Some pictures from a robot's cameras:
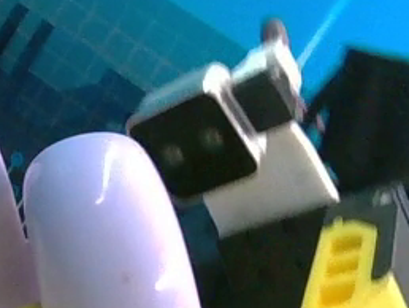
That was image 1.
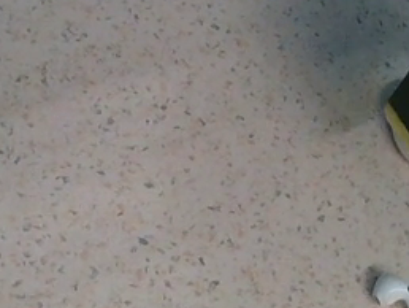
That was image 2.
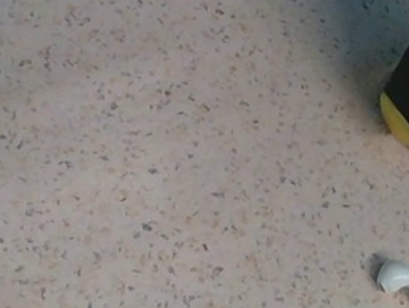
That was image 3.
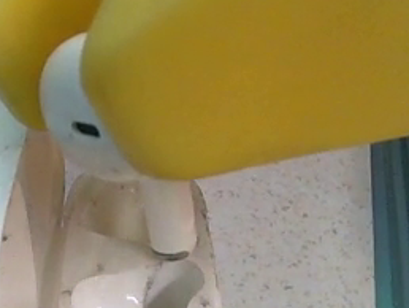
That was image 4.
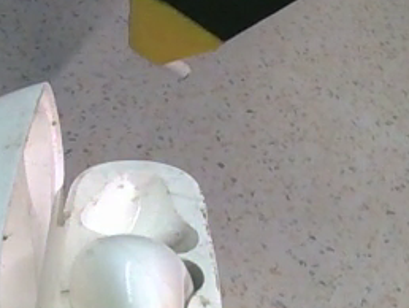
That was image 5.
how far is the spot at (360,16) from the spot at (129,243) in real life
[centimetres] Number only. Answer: 44.9
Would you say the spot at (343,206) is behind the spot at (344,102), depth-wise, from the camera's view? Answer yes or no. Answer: no
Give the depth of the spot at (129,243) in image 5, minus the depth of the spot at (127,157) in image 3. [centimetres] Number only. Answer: -21.6
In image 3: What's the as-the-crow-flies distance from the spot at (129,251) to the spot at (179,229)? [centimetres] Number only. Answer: 2.7
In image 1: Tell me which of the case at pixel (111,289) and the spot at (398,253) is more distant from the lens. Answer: spot at (398,253)
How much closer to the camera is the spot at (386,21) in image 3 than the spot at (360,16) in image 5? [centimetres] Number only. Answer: 10.5
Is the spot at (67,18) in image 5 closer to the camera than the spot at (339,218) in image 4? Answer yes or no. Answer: yes
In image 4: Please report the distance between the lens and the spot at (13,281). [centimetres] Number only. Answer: 6.0
